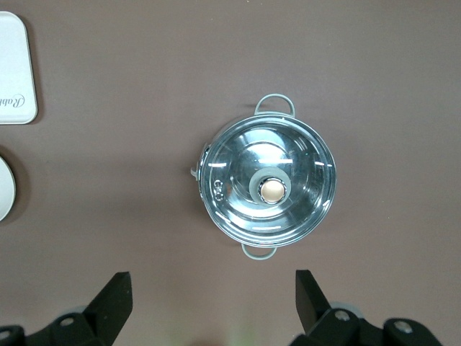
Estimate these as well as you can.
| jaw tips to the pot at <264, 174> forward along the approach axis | 0.292 meters |
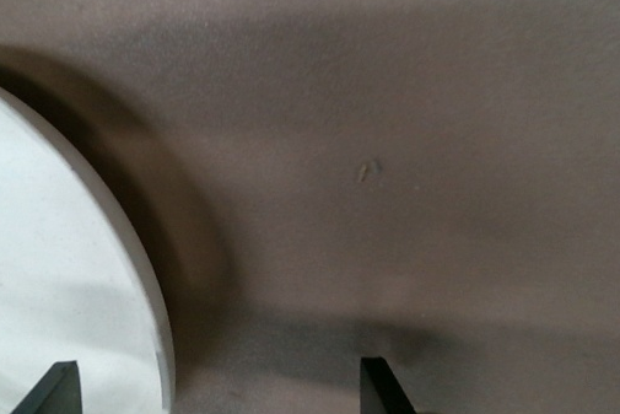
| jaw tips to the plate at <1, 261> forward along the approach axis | 0.044 meters |
